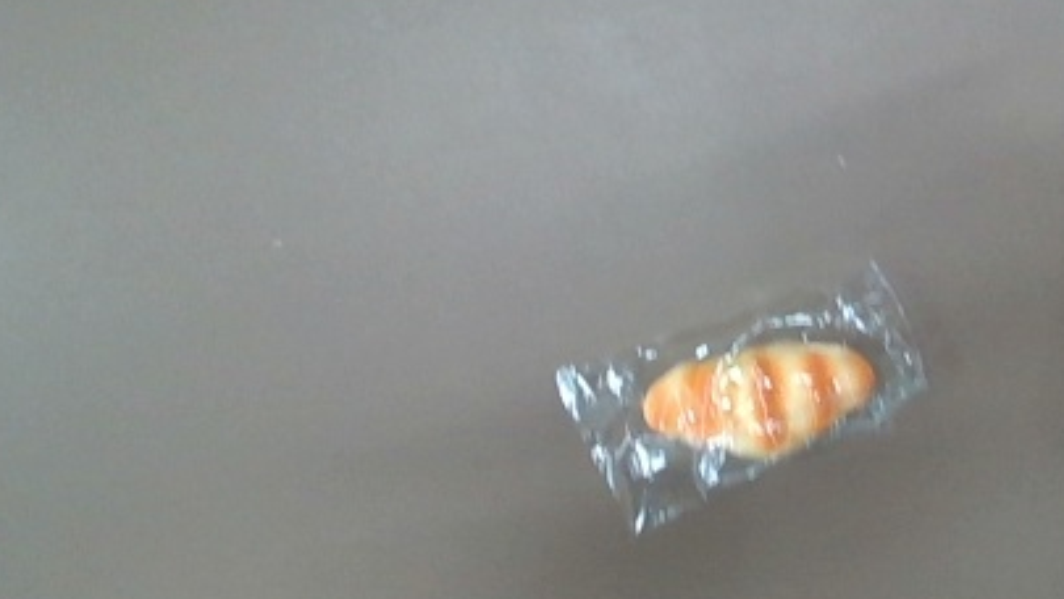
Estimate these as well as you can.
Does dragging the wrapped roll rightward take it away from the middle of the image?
Yes.

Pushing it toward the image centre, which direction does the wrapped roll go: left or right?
Left.

